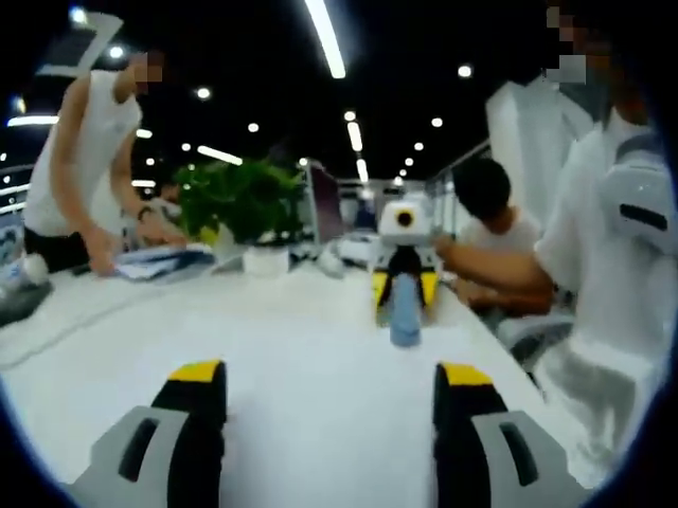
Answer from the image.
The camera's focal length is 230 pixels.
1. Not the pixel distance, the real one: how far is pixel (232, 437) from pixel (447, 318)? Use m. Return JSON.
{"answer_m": 0.194}
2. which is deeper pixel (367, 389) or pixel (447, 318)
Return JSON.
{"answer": "pixel (447, 318)"}
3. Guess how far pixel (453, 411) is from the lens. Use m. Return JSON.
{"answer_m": 0.064}
